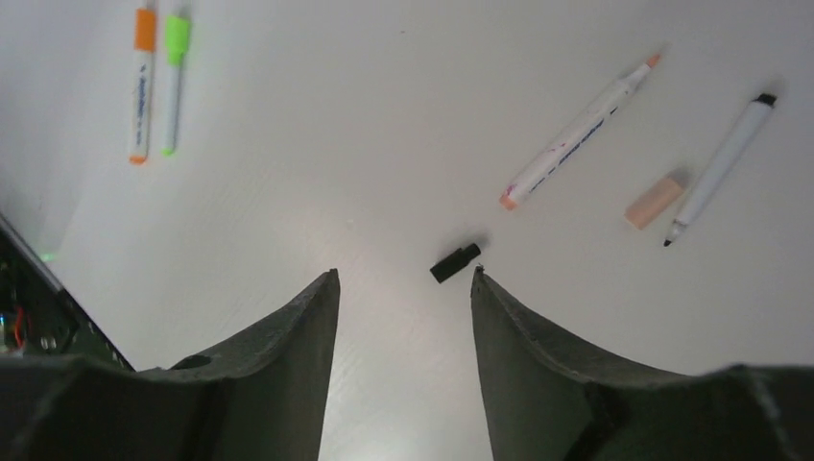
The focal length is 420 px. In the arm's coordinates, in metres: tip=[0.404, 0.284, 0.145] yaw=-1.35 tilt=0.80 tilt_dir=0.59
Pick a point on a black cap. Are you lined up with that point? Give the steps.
Black cap: at (456, 261)
Going straight down, the gripper lands at: (475, 228)
Gap right in the image ≈ -0.010 m
Gap up in the image ≈ -0.020 m
Image right, in the arm's axes = (cos(yaw), sin(yaw)) = (cos(-1.35), sin(-1.35)) = (0.219, -0.976)
Image up, in the arm's axes = (-sin(yaw), cos(yaw)) = (0.976, 0.219)
Move = gap right × image right + gap up × image up = -0.010 × (0.219, -0.976) + (-0.020) × (0.976, 0.219) = (-0.022, 0.005) m
Goal = tip + move = (0.404, 0.284) + (-0.022, 0.005) = (0.382, 0.289) m
Length of the move = √((-0.022)² + 0.005²) = 0.023 m
Lined up (within 0.02 m)? 0.023 ≥ 0.02, so no
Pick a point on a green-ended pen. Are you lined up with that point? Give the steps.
Green-ended pen: at (177, 34)
Going straight down, the gripper lands at: (475, 228)
Gap right in the image ≈ -0.227 m
Gap up in the image ≈ 0.137 m
Image right, in the arm's axes = (cos(yaw), sin(yaw)) = (cos(-1.35), sin(-1.35)) = (0.219, -0.976)
Image up, in the arm's axes = (-sin(yaw), cos(yaw)) = (0.976, 0.219)
Move = gap right × image right + gap up × image up = -0.227 × (0.219, -0.976) + 0.137 × (0.976, 0.219) = (0.084, 0.252) m
Goal = tip + move = (0.404, 0.284) + (0.084, 0.252) = (0.488, 0.536) m
Length of the move = √(0.084² + 0.252²) = 0.266 m
Lined up (within 0.02 m)? 0.266 ≥ 0.02, so no
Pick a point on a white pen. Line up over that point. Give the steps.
White pen: at (758, 109)
Going straight down, the gripper lands at: (475, 228)
Gap right in the image ≈ 0.143 m
Gap up in the image ≈ 0.069 m
Image right, in the arm's axes = (cos(yaw), sin(yaw)) = (cos(-1.35), sin(-1.35)) = (0.219, -0.976)
Image up, in the arm's axes = (-sin(yaw), cos(yaw)) = (0.976, 0.219)
Move = gap right × image right + gap up × image up = 0.143 × (0.219, -0.976) + 0.069 × (0.976, 0.219) = (0.099, -0.124) m
Goal = tip + move = (0.404, 0.284) + (0.099, -0.124) = (0.503, 0.160) m
Length of the move = √(0.099² + (-0.124)²) = 0.159 m
Lined up to begin with (within 0.02 m)? 0.159 ≥ 0.02, so no
